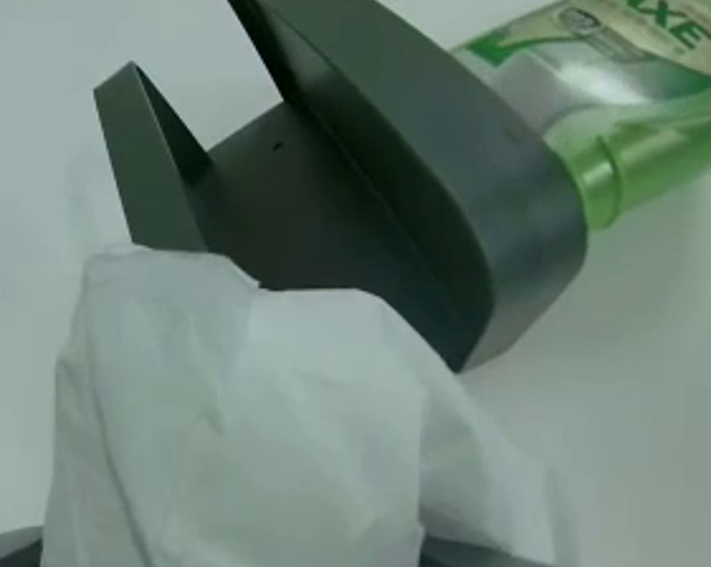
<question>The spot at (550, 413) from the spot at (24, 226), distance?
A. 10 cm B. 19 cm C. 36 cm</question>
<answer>C</answer>
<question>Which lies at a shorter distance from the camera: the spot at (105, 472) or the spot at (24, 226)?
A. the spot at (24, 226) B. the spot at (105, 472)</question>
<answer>B</answer>
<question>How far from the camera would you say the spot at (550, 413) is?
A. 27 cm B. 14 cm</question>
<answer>B</answer>
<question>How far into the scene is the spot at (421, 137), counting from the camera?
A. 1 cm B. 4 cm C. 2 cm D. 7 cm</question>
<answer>D</answer>
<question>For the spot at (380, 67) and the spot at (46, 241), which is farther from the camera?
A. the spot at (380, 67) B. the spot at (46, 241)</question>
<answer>B</answer>
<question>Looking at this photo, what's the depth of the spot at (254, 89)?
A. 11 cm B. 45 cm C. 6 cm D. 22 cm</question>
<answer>D</answer>
